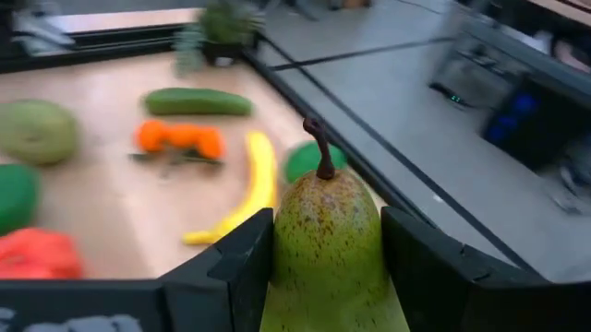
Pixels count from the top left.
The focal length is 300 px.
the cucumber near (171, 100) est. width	0.04 m
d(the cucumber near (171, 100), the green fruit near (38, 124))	0.16 m
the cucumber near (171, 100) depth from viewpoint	0.44 m
